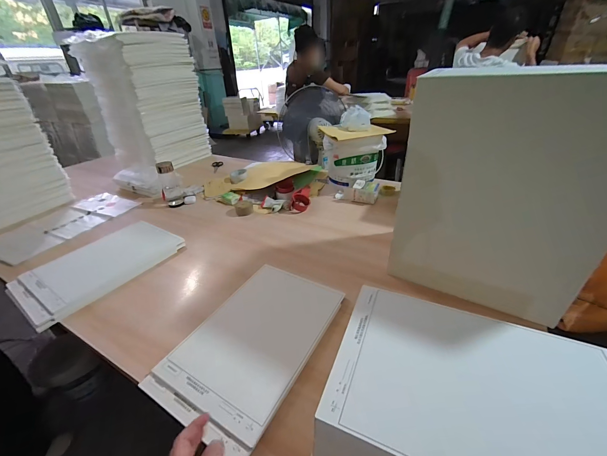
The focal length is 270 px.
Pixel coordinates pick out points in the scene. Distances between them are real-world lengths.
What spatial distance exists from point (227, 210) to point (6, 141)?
89.0 centimetres

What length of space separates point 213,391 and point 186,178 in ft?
3.990

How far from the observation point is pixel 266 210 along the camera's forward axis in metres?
1.113

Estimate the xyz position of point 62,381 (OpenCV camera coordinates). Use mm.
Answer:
(-1007, 642, 1129)

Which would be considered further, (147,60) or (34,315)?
(147,60)

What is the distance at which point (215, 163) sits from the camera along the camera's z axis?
1.637 meters

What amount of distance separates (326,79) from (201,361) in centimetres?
248.2

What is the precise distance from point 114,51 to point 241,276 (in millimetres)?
1245

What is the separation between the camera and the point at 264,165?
1426 millimetres

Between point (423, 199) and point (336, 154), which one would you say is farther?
point (336, 154)

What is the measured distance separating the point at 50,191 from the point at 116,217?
380mm

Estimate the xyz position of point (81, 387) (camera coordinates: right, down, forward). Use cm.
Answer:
(-99.3, 71.5, 121.1)

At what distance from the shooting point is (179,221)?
1.058 meters

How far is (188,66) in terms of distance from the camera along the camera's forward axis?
5.035ft

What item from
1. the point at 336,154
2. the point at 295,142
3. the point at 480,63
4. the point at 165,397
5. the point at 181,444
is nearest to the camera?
the point at 181,444

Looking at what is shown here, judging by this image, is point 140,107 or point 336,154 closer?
point 336,154

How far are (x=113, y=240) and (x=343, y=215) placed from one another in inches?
32.26

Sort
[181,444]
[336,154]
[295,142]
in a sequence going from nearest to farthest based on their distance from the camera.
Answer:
[181,444]
[336,154]
[295,142]

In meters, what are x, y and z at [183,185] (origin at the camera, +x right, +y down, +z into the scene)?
(-0.635, -0.225, 1.430)

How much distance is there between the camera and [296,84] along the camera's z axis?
7.914 ft

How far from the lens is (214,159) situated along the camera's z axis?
166.6 centimetres

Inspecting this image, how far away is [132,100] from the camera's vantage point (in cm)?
134.6

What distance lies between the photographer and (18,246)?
3.149ft
